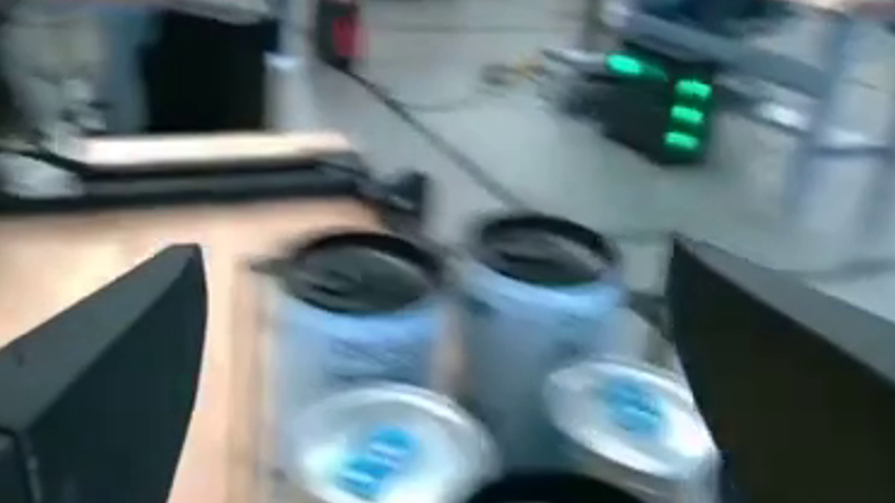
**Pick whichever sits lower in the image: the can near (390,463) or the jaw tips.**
The can near (390,463) is lower in the image.

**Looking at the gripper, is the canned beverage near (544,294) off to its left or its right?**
My answer: right.

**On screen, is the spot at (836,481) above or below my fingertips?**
The spot at (836,481) appears below the fingertips in the photo.

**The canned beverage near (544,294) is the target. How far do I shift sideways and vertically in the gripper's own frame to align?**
Move the gripper 4.8 centimeters right and 7.7 centimeters down.

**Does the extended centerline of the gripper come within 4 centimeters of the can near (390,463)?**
No.

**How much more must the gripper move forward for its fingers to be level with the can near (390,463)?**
Roughly 6.8 centimeters.

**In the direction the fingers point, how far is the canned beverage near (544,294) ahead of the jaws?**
Around 12.7 centimeters forward.

